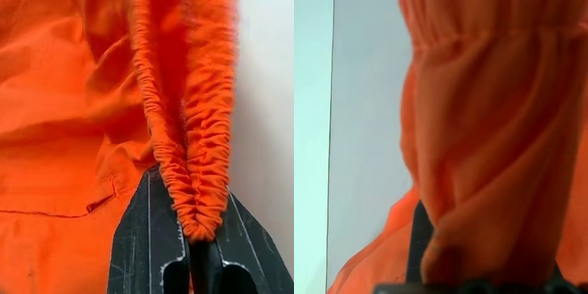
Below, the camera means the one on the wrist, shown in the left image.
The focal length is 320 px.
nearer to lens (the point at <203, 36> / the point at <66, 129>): point at <203, 36>
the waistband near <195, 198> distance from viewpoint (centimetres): 7
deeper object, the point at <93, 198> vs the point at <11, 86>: point at <11, 86>
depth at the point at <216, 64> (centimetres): 7
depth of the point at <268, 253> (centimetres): 6
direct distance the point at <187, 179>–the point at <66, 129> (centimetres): 11
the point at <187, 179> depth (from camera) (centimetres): 7
